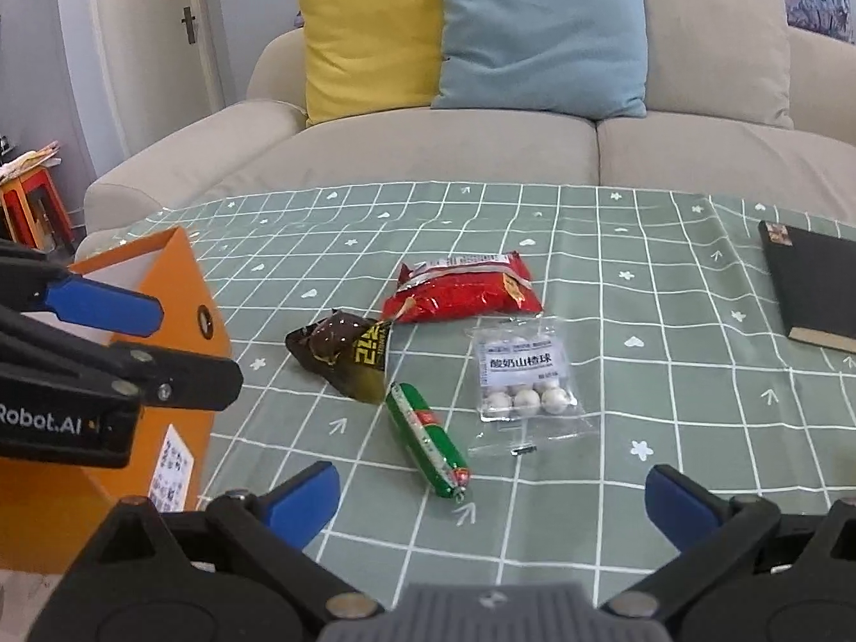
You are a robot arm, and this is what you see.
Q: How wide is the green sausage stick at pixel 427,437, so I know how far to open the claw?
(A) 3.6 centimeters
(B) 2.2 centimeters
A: B
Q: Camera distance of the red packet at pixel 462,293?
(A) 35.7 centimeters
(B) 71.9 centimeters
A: A
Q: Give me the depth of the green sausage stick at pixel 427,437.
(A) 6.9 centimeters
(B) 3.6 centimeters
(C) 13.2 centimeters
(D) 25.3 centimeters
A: D
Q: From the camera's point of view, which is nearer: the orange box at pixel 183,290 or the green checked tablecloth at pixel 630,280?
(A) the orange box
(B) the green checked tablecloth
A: A
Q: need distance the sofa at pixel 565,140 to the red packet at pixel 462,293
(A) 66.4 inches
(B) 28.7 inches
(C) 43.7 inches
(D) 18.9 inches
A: D
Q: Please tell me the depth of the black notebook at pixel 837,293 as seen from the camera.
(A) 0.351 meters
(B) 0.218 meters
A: A
